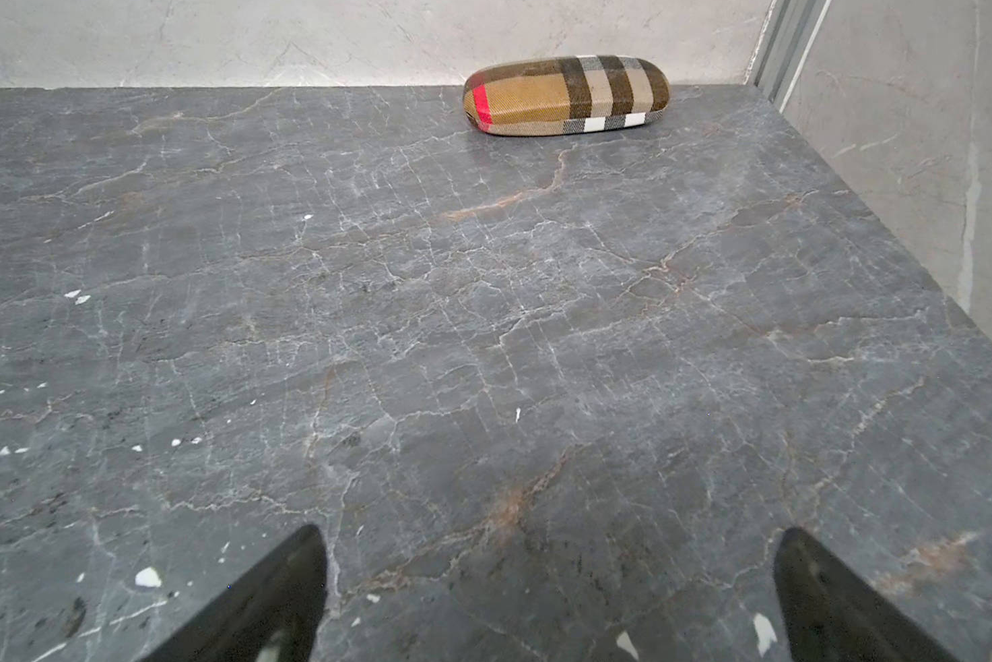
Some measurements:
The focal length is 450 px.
<question>In the direction the gripper is pointing, how far off is the plaid case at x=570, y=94?</question>
<answer>About 11.7 inches.</answer>
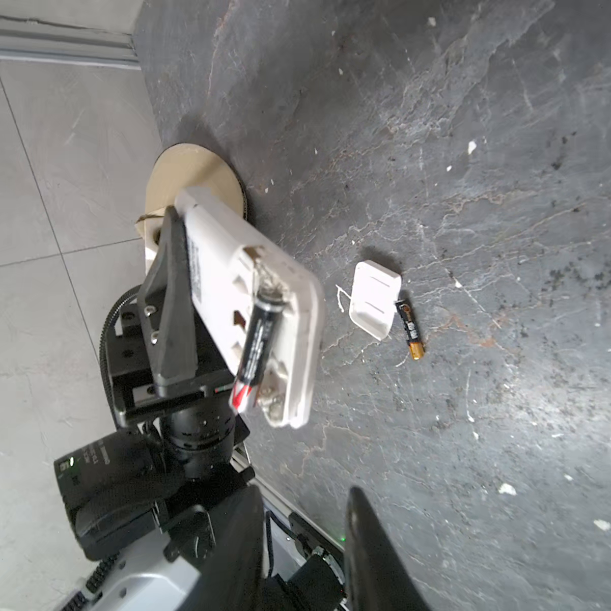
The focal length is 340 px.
<question>In the direction the gripper is pointing, how far off is the slim dark battery at x=269, y=304?</question>
<answer>About 1.3 inches.</answer>
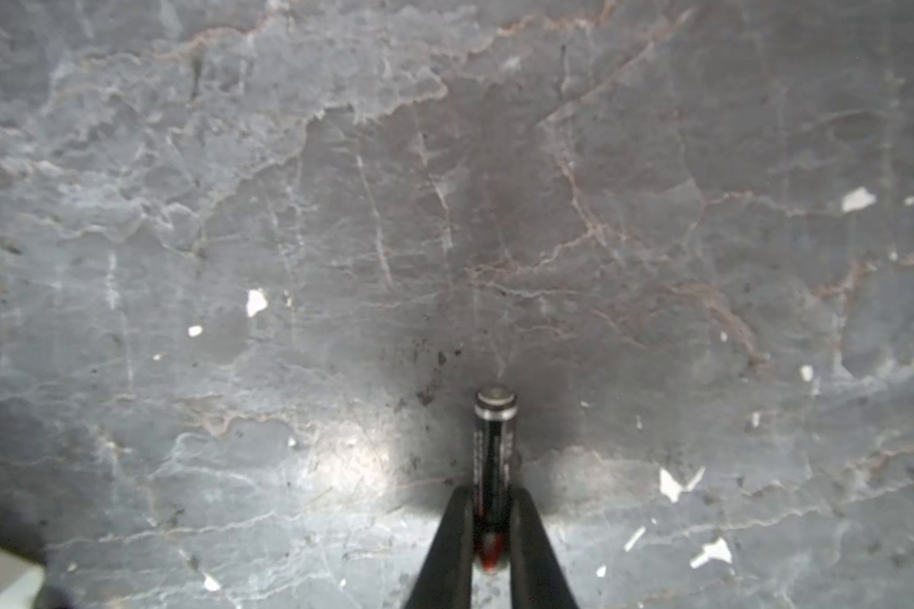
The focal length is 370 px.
<question>In the direction the gripper is pointing, how far off is the slim dark battery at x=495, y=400?</question>
<answer>About 0.2 inches.</answer>
